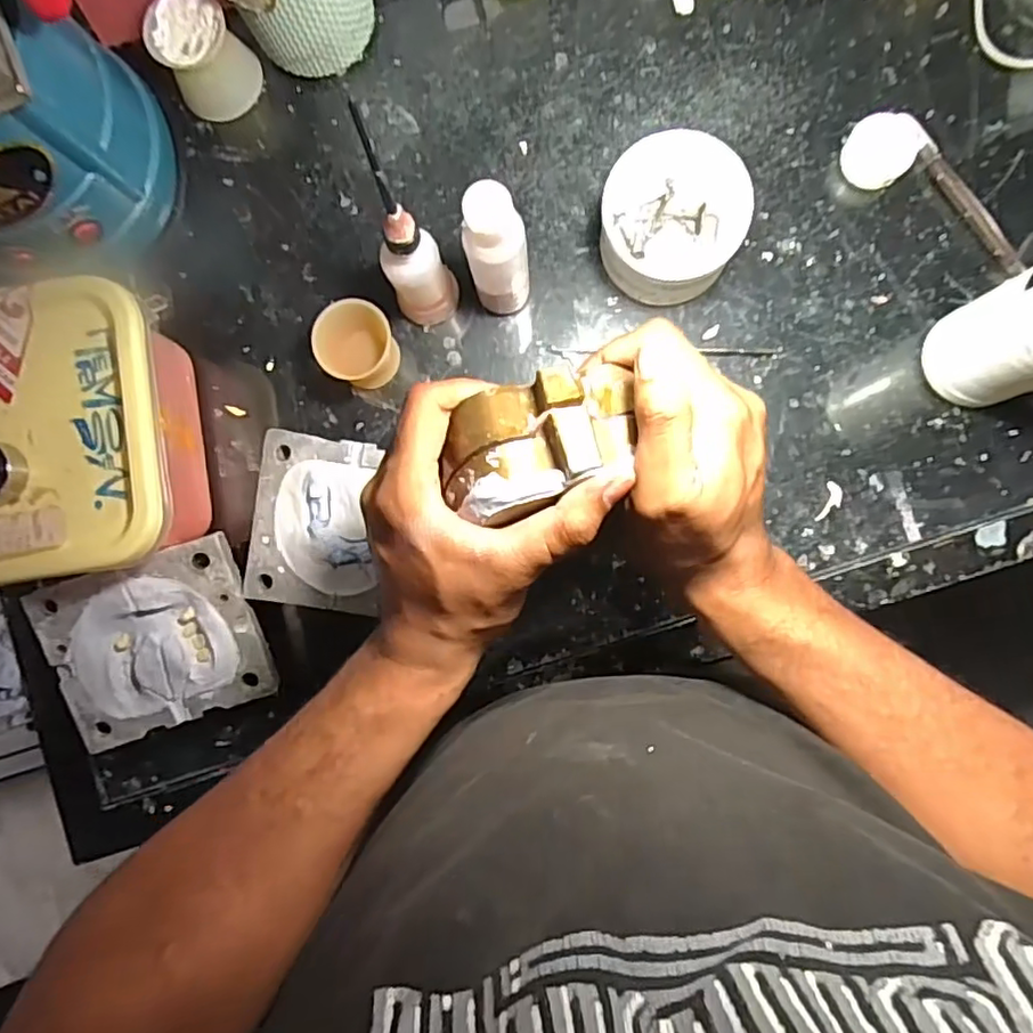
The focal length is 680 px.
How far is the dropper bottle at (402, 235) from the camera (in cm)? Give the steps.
Endpoints: (348, 97), (451, 318)
Physical span ~ 14.5 cm
Span in pixels = sqrt((451 - 348)**2 + (318 - 97)**2) = 244 px
Distance = focal length * physical span / span in pixels = 680 * 14.5 / 244 = 40.4 cm
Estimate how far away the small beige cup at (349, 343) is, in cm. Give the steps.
Endpoints: (357, 298), (357, 389)
Physical span ~ 6.3 cm
Span in pixels = 389 - 298 = 91 px
Distance = focal length * physical span / span in pixels = 680 * 6.3 / 91 = 47.1 cm
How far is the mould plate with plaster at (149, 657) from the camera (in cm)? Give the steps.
Endpoints: (56, 675), (252, 608)
Physical span ~ 13.5 cm
Span in pixels = sqrt((252 - 56)**2 + (675 - 608)**2) = 207 px
Distance = focal length * physical span / span in pixels = 680 * 13.5 / 207 = 44.3 cm
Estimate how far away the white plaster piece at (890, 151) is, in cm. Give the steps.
Endpoints: (913, 116), (847, 182)
Physical span ~ 6.6 cm
Span in pixels = sqrt((913 - 847)**2 + (182 - 116)**2) = 93 px
Distance = focal length * physical span / span in pixels = 680 * 6.6 / 93 = 48.3 cm
